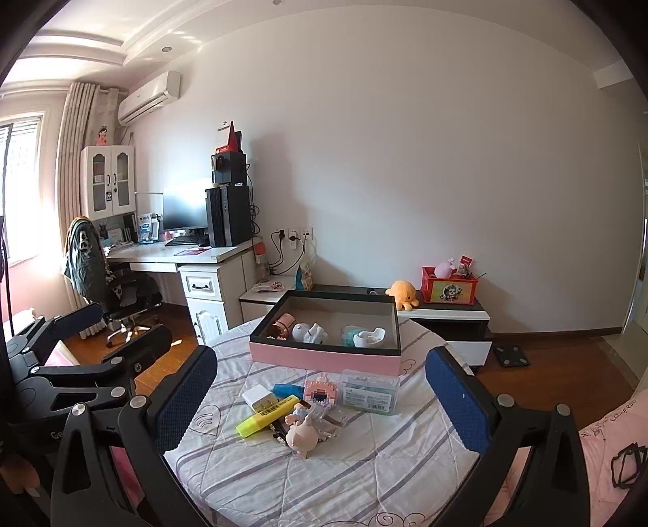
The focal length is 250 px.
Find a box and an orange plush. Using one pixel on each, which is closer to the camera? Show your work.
Box: pixel (324, 359), depth ≈ 42.8 cm
Orange plush: pixel (403, 294), depth ≈ 131.4 cm
Depths: 42.8 < 131.4
Closer: box
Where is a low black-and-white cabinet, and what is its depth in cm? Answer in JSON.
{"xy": [446, 316], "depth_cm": 121.6}
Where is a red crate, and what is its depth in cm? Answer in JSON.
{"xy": [448, 286], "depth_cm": 132.0}
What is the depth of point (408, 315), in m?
1.260
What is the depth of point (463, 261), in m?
1.426
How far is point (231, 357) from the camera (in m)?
0.470
